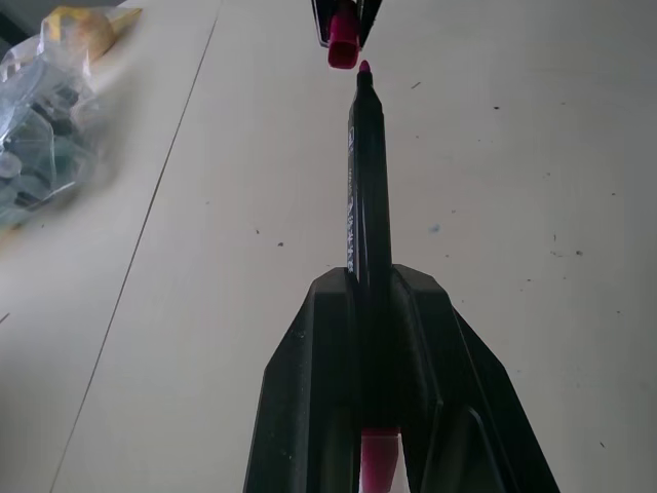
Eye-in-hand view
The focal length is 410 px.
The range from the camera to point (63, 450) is 21.3 centimetres.
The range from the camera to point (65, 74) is 37.2 centimetres.
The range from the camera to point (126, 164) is 34.0 centimetres.
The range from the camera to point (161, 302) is 23.5 centimetres.
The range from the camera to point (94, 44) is 46.1 centimetres.
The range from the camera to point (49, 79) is 36.5 centimetres.
